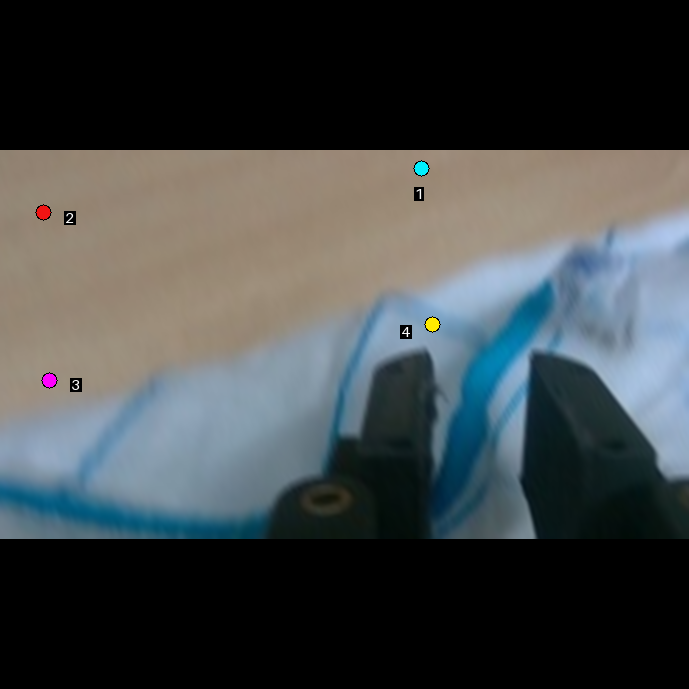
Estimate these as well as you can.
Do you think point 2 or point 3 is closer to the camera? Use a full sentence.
Of point 2 and point 3, the lower depth value goes to point 3.
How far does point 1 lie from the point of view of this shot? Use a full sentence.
Measured from the camera, point 1 is 21.4 cm away.
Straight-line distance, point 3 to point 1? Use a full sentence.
The straight-line distance between point 3 and point 1 is 13.4 cm.
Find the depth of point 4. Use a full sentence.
The distance from the camera to point 4 is 17.9 cm.
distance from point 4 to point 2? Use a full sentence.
The actual distance between point 4 and point 2 is close to 12.3 cm.
